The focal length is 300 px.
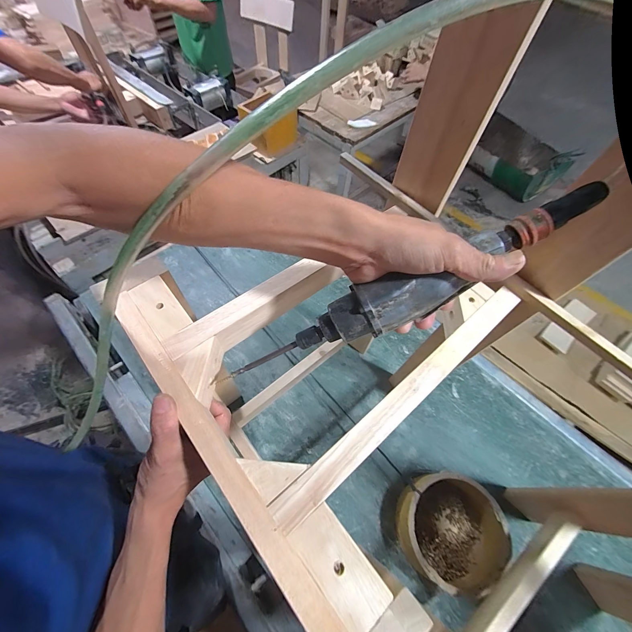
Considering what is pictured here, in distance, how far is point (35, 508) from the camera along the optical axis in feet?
0.834

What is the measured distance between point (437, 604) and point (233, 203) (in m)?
0.872

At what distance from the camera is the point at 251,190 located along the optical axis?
0.769 feet

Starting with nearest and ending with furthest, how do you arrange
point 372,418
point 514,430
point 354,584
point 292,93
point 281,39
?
1. point 292,93
2. point 354,584
3. point 372,418
4. point 514,430
5. point 281,39

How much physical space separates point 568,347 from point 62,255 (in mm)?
2210

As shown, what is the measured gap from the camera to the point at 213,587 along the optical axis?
0.526 m

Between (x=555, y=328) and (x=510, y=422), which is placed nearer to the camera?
(x=510, y=422)

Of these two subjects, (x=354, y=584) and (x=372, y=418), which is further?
(x=372, y=418)

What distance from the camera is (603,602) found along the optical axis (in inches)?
23.54

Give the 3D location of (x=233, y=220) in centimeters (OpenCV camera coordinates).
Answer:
(-6.6, -7.6, 23.8)

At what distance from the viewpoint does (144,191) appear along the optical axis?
220 mm

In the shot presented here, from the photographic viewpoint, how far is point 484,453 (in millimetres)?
802

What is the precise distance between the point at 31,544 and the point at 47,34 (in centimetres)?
243.1

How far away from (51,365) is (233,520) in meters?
1.426

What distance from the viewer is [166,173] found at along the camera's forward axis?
21.7 cm

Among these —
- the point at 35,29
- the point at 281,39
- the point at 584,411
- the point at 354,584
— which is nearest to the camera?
the point at 354,584

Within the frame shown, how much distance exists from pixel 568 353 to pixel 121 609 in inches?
75.02

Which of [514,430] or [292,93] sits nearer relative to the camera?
[292,93]

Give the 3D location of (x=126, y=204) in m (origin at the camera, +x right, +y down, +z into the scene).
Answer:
(-0.146, -0.085, 0.229)

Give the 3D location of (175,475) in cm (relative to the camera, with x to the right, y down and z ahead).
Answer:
(-13.7, 15.5, 29.0)

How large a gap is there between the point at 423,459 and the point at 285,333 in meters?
0.527

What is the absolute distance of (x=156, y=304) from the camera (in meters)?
0.338

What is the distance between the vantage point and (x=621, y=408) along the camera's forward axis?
54.19 inches
